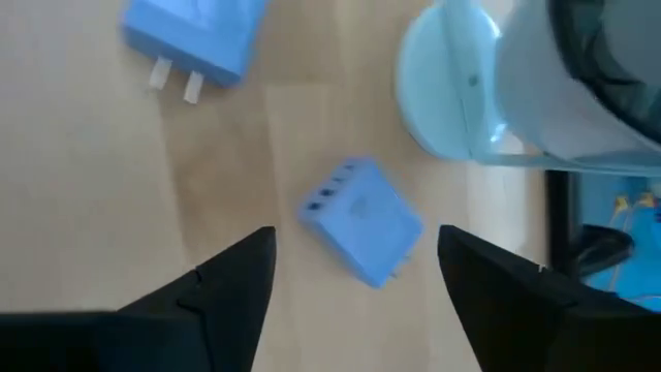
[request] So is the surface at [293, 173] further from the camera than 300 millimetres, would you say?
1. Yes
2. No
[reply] 2
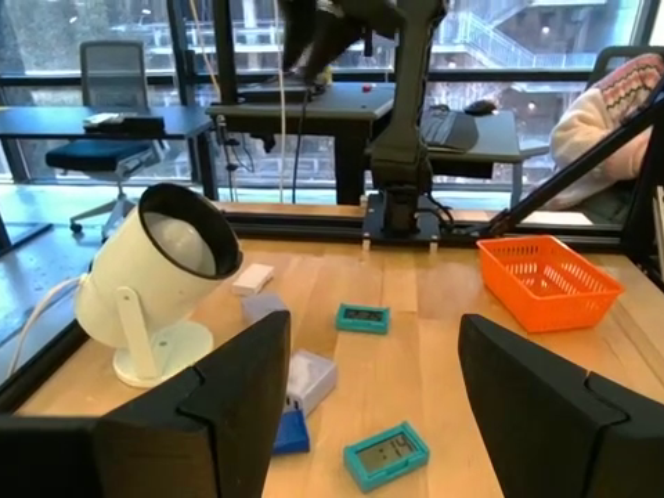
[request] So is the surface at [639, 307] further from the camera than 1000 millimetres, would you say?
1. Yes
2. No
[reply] 2
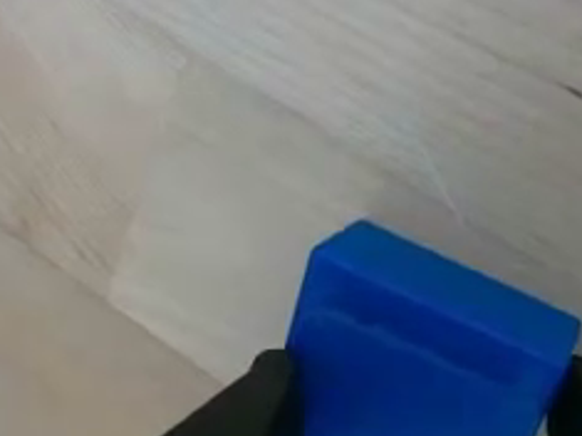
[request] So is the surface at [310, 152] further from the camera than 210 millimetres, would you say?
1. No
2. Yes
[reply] 1
